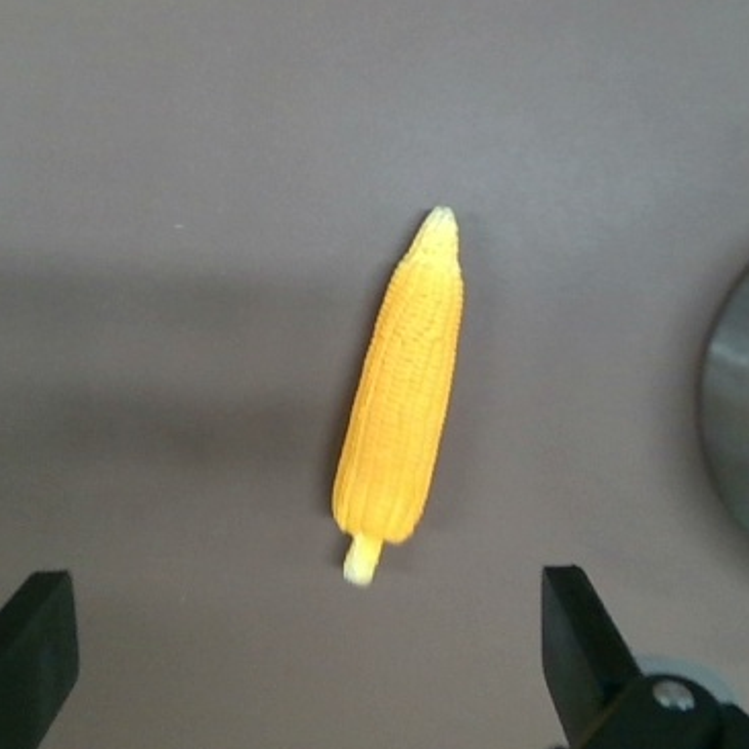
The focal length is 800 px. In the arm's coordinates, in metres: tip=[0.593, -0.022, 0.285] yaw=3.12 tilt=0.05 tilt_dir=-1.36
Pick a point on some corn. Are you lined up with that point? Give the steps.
Corn: at (404, 391)
Where the gripper would land: (344, 366)
Offset right in the image ≈ 0.031 m
Offset up in the image ≈ -0.007 m
Image right, in the arm's axes = (cos(yaw), sin(yaw)) = (cos(3.12), sin(3.12)) = (-1.000, 0.022)
Image up, in the arm's axes = (-sin(yaw), cos(yaw)) = (-0.022, -1.000)
Move = offset right × image right + offset up × image up = 0.031 × (-1.000, 0.022) + (-0.007) × (-0.022, -1.000) = (-0.031, 0.008) m
Target = tip + move = (0.593, -0.022) + (-0.031, 0.008) = (0.562, -0.014) m
Distance to move = √((-0.031)² + 0.008²) = 0.032 m
Lined up (within 0.02 m)? 0.032 ≥ 0.02, so no
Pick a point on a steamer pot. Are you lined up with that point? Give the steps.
Steamer pot: at (747, 391)
Where the gripper would land: (344, 366)
Offset right in the image ≈ 0.198 m
Offset up in the image ≈ -0.007 m
Image right, in the arm's axes = (cos(yaw), sin(yaw)) = (cos(3.12), sin(3.12)) = (-1.000, 0.022)
Image up, in the arm's axes = (-sin(yaw), cos(yaw)) = (-0.022, -1.000)
Move = offset right × image right + offset up × image up = 0.198 × (-1.000, 0.022) + (-0.007) × (-0.022, -1.000) = (-0.198, 0.011) m
Target = tip + move = (0.593, -0.022) + (-0.198, 0.011) = (0.395, -0.011) m
Distance to move = √((-0.198)² + 0.011²) = 0.198 m
Lined up (within 0.02 m)? 0.198 ≥ 0.02, so no
